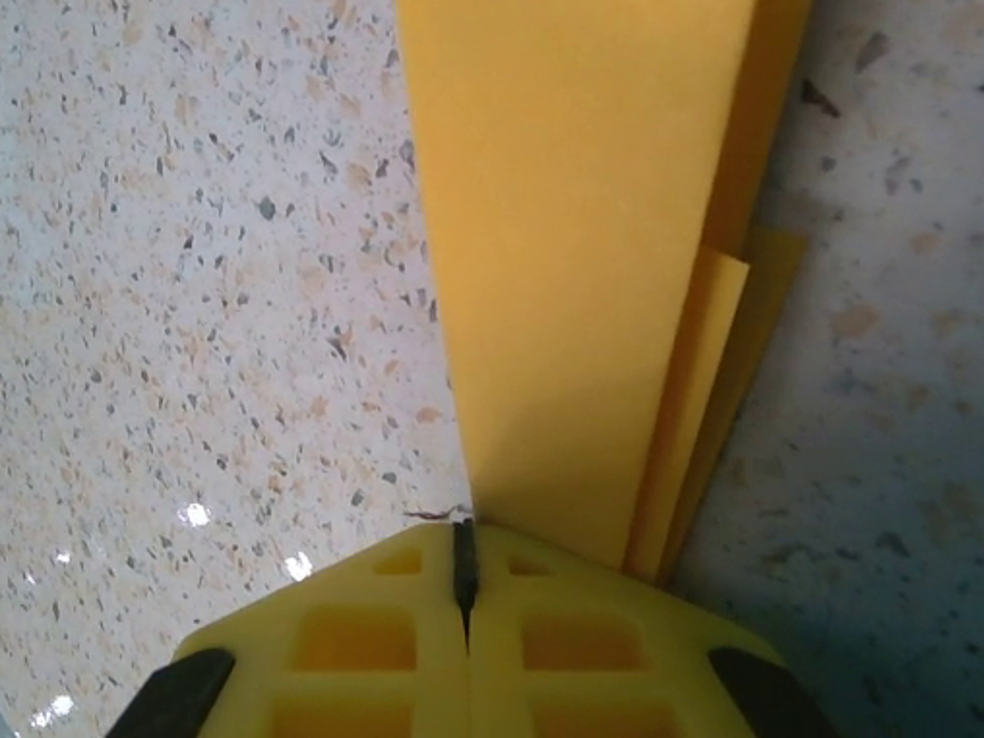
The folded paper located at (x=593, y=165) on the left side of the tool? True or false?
false
